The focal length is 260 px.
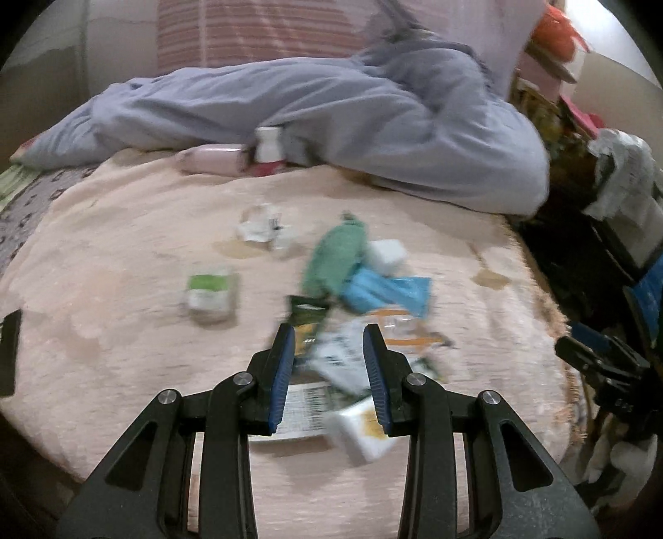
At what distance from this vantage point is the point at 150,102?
1.307 feet

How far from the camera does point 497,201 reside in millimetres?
365

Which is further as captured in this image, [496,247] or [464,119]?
[496,247]

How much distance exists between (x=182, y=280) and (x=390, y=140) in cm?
37.1

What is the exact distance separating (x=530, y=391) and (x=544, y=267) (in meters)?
1.298

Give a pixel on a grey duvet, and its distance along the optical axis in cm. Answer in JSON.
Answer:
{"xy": [332, 116], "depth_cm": 36.2}

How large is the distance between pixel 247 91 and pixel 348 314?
0.446 meters

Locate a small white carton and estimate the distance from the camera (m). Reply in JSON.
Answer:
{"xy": [365, 431], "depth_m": 0.151}

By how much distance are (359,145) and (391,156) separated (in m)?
0.058

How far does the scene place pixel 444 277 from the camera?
0.344m

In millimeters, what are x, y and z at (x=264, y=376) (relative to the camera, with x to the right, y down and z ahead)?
(-22, 36, 81)

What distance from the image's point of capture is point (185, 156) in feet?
1.392

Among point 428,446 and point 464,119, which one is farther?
point 464,119

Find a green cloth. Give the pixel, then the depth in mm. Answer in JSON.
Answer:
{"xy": [336, 257], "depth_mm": 291}

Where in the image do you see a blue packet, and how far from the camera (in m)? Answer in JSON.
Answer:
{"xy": [385, 292], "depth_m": 0.297}

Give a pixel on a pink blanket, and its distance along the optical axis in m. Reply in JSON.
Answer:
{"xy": [124, 270], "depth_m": 0.284}

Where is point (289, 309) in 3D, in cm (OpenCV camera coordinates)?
(-4.1, 4.2, 27.0)

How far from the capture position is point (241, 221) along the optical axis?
1.247 feet

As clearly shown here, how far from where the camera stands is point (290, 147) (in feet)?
1.430

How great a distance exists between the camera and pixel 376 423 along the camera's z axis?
0.157 meters

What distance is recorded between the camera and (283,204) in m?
0.419

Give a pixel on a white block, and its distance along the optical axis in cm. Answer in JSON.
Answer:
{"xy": [385, 255], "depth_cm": 31.4}

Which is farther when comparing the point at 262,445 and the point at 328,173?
the point at 328,173
